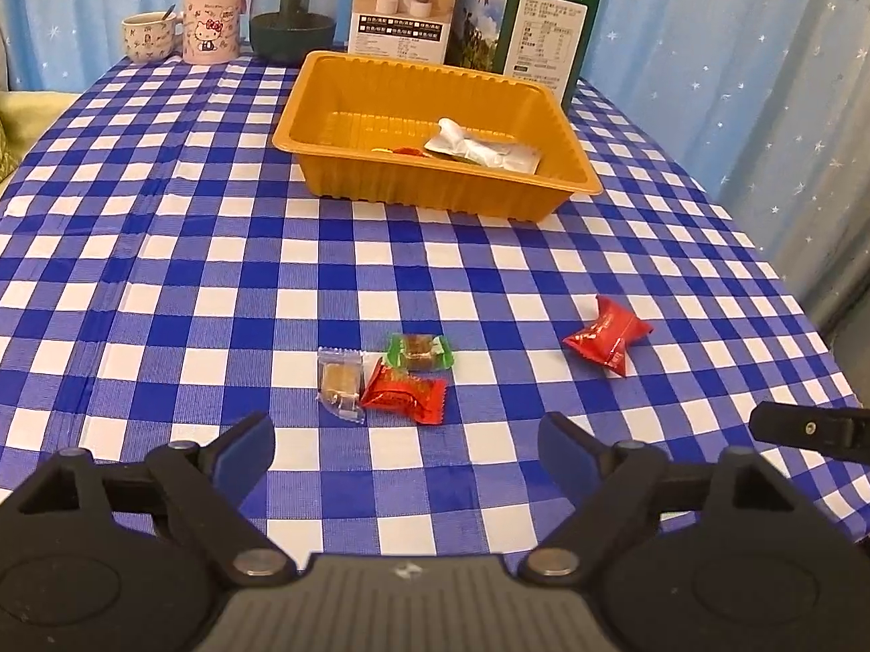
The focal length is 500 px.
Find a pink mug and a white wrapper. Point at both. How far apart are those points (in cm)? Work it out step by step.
Pink mug: pixel (211, 19), depth ~ 57.4 cm
White wrapper: pixel (481, 142), depth ~ 47.3 cm
Offset across the image ~ 41.3 cm
Depth offset = 57.4 - 47.3 = 10.1 cm
Straight-line distance = sqrt(offset across the image**2 + depth offset**2) = sqrt(41.3**2 + 10.1**2) = 42.5 cm
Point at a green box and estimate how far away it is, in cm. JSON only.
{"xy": [548, 31], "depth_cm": 53.0}
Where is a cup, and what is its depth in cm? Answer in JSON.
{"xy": [150, 36], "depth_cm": 57.4}
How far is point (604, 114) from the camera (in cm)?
67.6
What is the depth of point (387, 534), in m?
0.231
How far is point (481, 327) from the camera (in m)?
0.341
